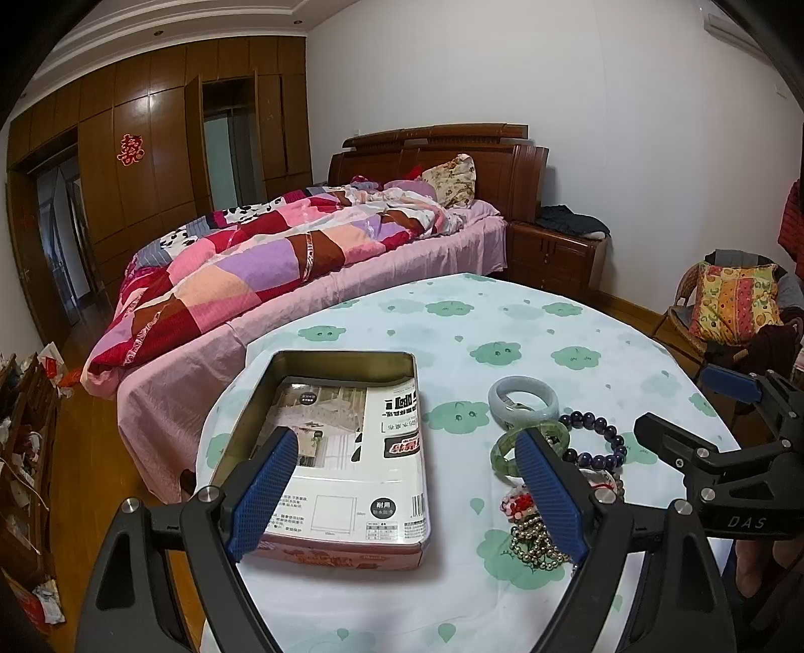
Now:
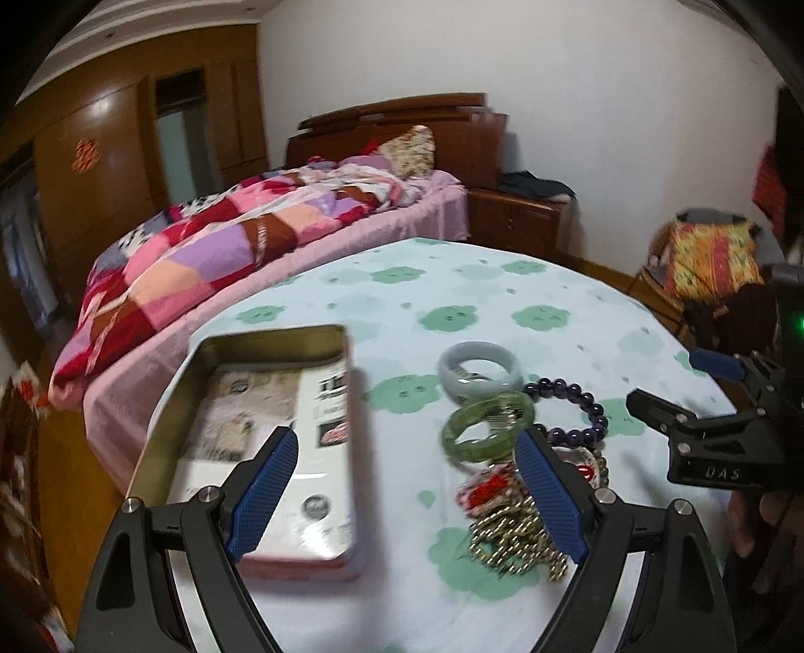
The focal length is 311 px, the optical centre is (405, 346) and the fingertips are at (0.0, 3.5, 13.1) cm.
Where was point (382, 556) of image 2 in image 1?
[439, 550]
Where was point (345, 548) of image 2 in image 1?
[418, 539]
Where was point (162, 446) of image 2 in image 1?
[237, 446]
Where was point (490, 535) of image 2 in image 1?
[527, 536]
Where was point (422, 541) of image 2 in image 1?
[472, 539]
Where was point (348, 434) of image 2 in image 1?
[415, 448]
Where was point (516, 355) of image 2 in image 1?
[554, 390]
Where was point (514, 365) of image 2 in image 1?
[552, 399]
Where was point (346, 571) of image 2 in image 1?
[417, 558]
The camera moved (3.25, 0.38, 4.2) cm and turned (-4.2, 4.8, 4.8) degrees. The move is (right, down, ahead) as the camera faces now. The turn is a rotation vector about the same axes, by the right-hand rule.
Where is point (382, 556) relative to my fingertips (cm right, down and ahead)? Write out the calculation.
Match in image 1: (439, 550)
Lens distortion: too large to triangulate
Depth ≈ 15.2 cm
Right of the camera ≈ -1.4 cm
Down from the camera ≈ 12.4 cm
Offset = (right, down, depth) - fingertips = (-1.4, 12.4, 15.2) - (0.0, 3.5, 13.1) = (-1.4, 8.9, 2.1) cm
Between the fingers? no
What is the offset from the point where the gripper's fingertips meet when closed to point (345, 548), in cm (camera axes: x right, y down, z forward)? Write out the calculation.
Match in image 1: (418, 539)
Lens distortion: too large to triangulate
Depth ≈ 11.8 cm
Right of the camera ≈ -2.7 cm
Down from the camera ≈ 9.2 cm
Offset = (right, down, depth) - fingertips = (-2.7, 9.2, 11.8) - (0.0, 3.5, 13.1) = (-2.7, 5.7, -1.3) cm
Between the fingers? no
